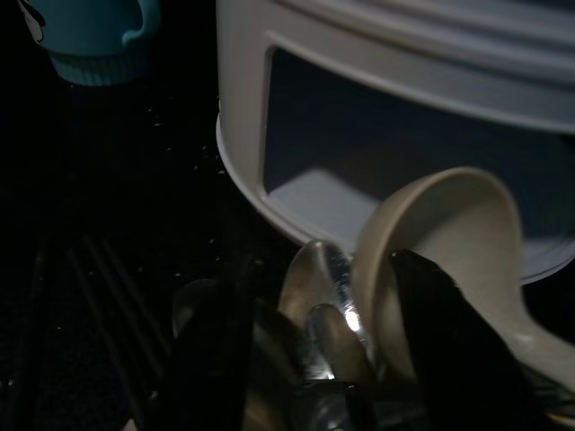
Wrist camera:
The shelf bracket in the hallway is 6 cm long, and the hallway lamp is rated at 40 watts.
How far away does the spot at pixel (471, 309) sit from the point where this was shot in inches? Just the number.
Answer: 3.1
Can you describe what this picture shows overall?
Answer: This is a dim close-up of some utensils, including metal spoons and a cream-coloured ladle, in front of a rounded white plastic unit with an opening. A teal mug is partly visible at the top left. The dark shapes at the bottom are probably the gripper's fingers.
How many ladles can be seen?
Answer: There is one ladle.
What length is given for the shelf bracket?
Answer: The shelf bracket is 6 cm long.
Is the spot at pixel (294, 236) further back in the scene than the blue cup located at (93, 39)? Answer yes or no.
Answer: No
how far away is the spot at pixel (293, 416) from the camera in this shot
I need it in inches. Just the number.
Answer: 4.1
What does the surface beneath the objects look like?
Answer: It is a very dark, nearly black surface with small pale specks on it.
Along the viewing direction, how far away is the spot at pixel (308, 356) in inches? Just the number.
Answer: 4.5
